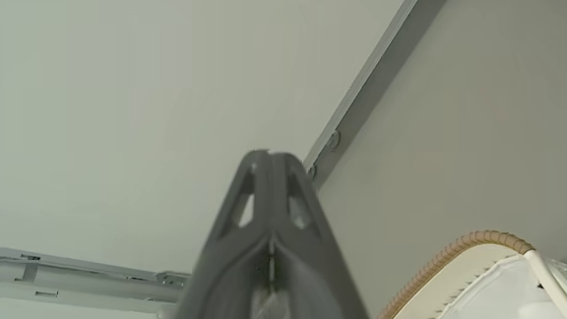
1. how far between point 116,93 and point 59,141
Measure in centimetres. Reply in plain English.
The distance separating point 116,93 and point 59,141 is roughly 13.4 centimetres.
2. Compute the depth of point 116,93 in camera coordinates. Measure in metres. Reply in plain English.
From where the picture was taken, point 116,93 is about 0.740 metres away.
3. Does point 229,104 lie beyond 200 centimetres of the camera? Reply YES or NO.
NO.
